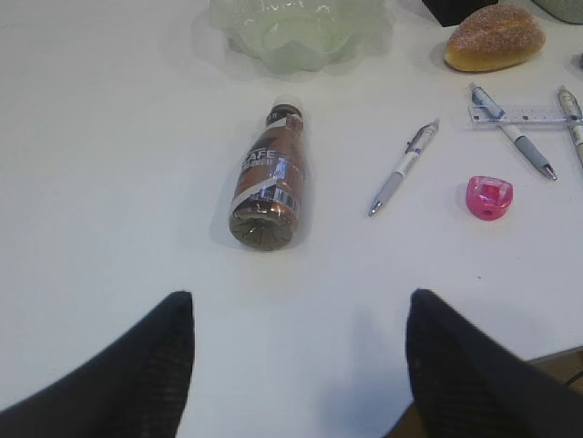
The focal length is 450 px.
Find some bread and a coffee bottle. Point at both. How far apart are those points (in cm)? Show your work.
Bread: at (501, 36), depth ≈ 49.3 cm
Coffee bottle: at (264, 221), depth ≈ 35.8 cm
Difference in the image plane ≈ 31.8 cm
Depth difference = 49.3 - 35.8 = 13.5 cm
Distance = √(difference in the image plane² + depth difference²) = √(31.8² + 13.5²) = 34.5 cm
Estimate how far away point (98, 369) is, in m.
0.081
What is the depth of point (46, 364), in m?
0.339
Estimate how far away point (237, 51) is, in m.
0.571
